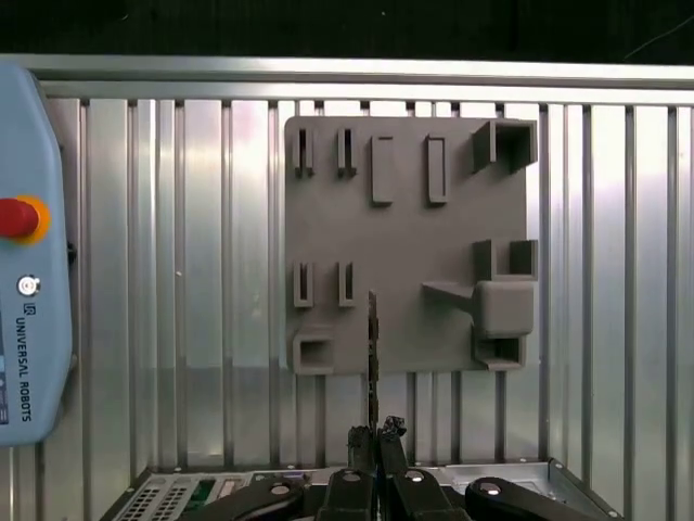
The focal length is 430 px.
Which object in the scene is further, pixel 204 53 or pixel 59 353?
pixel 204 53

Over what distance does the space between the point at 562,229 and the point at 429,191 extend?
0.419ft

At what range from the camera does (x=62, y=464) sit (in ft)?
1.18

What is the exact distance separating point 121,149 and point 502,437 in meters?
0.41

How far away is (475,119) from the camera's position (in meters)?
0.37

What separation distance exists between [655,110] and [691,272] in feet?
0.49

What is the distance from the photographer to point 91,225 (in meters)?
0.36

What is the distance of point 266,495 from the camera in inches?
4.07

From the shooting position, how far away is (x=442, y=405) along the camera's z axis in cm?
37.6

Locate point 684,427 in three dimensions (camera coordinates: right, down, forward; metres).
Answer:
(0.307, 0.146, 0.385)

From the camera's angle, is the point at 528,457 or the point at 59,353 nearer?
the point at 59,353

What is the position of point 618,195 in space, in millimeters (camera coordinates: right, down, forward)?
(245, -63, 381)

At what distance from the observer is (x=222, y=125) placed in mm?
366

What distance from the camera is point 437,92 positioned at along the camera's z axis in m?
0.37

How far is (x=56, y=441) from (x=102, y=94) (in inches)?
11.62

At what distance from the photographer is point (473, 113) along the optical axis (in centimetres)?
37.3

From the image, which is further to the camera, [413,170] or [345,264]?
[413,170]
